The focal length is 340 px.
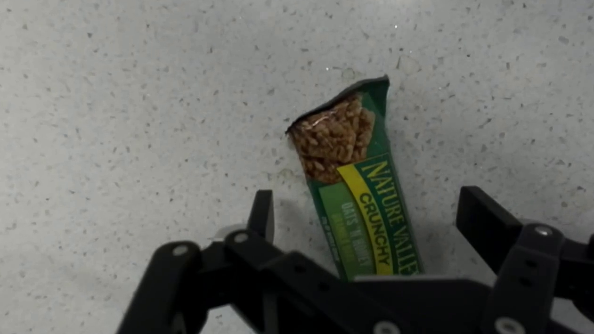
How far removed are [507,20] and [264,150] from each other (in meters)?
0.131

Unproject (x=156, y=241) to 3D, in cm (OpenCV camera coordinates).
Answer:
(-8.1, 4.3, 20.0)

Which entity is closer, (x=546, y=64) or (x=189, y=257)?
(x=189, y=257)

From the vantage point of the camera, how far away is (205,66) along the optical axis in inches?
6.96

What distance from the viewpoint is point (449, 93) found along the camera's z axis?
0.166 metres

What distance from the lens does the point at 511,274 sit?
0.277 ft

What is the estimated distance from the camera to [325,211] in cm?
16.2

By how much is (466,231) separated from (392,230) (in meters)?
0.032

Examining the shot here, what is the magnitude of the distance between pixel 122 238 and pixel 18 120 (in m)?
0.087

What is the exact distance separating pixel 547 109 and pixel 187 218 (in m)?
0.193

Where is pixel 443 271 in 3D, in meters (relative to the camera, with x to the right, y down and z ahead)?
(0.078, 0.056, 0.184)

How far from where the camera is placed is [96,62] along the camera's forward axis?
183 mm

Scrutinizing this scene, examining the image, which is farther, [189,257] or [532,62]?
[532,62]

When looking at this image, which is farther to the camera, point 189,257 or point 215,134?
point 215,134

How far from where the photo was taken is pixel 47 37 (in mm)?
183

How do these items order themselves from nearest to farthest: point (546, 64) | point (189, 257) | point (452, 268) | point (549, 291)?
1. point (549, 291)
2. point (189, 257)
3. point (546, 64)
4. point (452, 268)

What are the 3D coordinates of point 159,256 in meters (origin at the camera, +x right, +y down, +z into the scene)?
(-0.041, 0.027, 0.103)

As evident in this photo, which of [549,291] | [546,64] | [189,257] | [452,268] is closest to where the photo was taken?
[549,291]

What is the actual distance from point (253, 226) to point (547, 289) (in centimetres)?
8.7

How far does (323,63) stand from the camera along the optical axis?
0.170m

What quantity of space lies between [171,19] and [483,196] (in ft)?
0.553

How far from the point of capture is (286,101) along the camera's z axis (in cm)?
17.6

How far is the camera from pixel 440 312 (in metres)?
0.082
